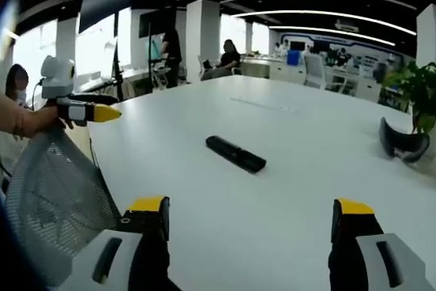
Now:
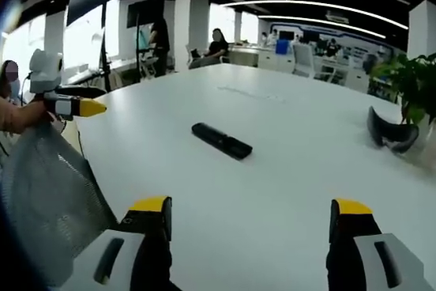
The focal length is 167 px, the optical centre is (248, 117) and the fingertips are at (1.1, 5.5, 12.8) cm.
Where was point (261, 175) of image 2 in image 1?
[274, 187]
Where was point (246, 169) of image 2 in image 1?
[259, 182]
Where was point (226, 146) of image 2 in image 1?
[239, 159]
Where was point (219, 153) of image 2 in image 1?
[232, 165]
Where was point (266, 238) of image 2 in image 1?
[276, 248]
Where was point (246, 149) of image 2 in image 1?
[259, 162]
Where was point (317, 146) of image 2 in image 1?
[329, 158]
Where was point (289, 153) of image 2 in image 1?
[302, 165]
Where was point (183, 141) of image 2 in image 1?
[196, 153]
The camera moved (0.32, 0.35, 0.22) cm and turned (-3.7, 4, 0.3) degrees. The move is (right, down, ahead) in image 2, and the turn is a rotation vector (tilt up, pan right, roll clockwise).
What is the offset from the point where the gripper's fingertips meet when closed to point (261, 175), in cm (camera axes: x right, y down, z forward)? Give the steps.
Same point in image 1: (274, 187)
Lens distortion: small
With the camera's turn undone = (274, 187) rotated by (3.7, -4, -0.3) degrees = (262, 174)
Shift in x = 262 - 261 = 1 px, too small to triangulate
Depth ≈ 26.3 cm
Right of the camera ≈ 2.1 cm
Down from the camera ≈ 9.4 cm
From the fingertips = (right, down, depth) - fingertips = (2.1, 9.4, 26.3) - (1.1, 5.5, 12.8) = (1.0, 3.9, 13.5) cm
Between the fingers? no
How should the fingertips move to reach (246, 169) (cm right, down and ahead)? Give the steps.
Same point in image 1: (259, 182)
Lens distortion: small
With the camera's turn undone = (259, 182) rotated by (3.7, -4, -0.3) degrees = (248, 170)
Shift in x = 248 - 246 = 2 px, too small to triangulate
Depth ≈ 27.3 cm
Right of the camera ≈ -0.3 cm
Down from the camera ≈ 8.8 cm
From the fingertips = (right, down, depth) - fingertips = (-0.3, 8.8, 27.3) - (1.1, 5.5, 12.8) = (-1.4, 3.3, 14.5) cm
Between the fingers? no
